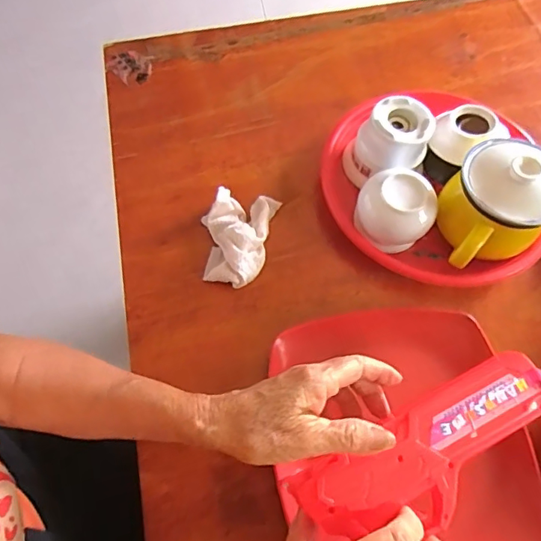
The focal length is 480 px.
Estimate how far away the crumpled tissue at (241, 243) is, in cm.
48.8
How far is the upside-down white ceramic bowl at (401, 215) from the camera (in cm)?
47.8
